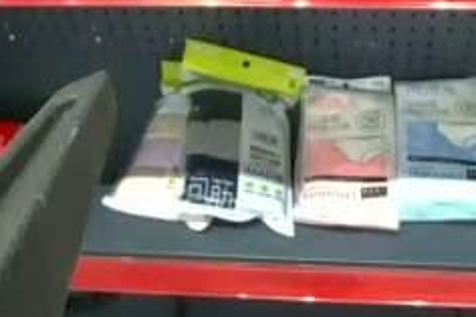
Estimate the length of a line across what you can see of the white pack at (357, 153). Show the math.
Physical size ≈ 11.1 cm
Edge pixels: (299, 153), (394, 153)
Size in pixels = 394 − 299 = 95 px
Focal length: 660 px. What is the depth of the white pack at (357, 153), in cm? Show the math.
Depth = focal length × physical size / size in pixels = 660 × 11.1 / 95 = 77.1 cm
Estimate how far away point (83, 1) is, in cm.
42.5
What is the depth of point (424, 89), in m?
0.827
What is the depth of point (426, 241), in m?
0.745
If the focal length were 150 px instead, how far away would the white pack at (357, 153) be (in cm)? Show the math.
Depth = focal length × physical size / size in pixels = 150 × 11.1 / 95 = 17.5 cm
